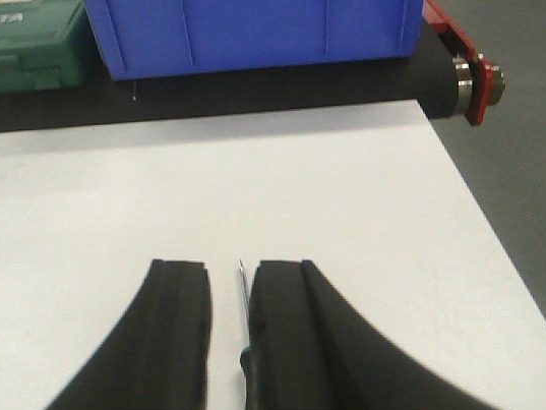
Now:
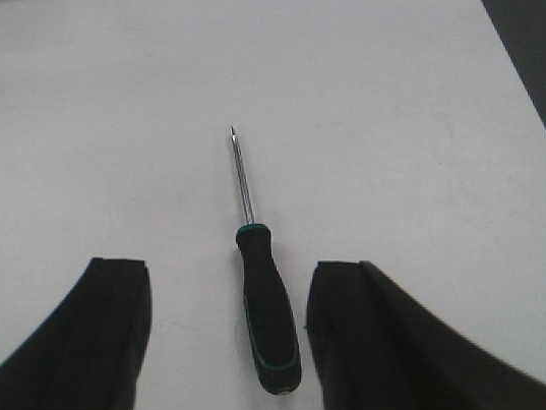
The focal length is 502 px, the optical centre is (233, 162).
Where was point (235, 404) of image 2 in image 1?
out of view
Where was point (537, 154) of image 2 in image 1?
[513, 297]
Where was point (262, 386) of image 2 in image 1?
out of view
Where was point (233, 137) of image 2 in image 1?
[242, 270]
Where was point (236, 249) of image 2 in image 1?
[241, 372]
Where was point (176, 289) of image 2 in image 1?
hidden
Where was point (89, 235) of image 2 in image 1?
hidden
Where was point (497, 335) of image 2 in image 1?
out of view
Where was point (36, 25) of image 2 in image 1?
[78, 172]
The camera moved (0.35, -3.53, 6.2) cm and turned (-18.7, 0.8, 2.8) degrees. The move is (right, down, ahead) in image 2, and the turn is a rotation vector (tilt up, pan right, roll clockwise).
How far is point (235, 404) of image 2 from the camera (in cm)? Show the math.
Same point in image 1: out of view, so can't triangulate
Depth ≈ 31.1 cm
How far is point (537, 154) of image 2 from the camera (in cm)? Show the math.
Same point in image 1: (513, 297)
Lens distortion: small
With the camera's turn undone = (513, 297) rotated by (18.7, -0.8, -2.8) degrees = (498, 117)
Disparity in x = 498 − 537 = -39 px
Pixels from centre = 498 − 233 = 265 px
Depth = (focal length × move right − pixels from centre × move ahead) ÷ disparity = (502 × 0.35 − 265 × 6.2) ÷ (-39) = (175.7 − 1643) ÷ (-39) = -1467.3 ÷ (-39) = 37.6 cm
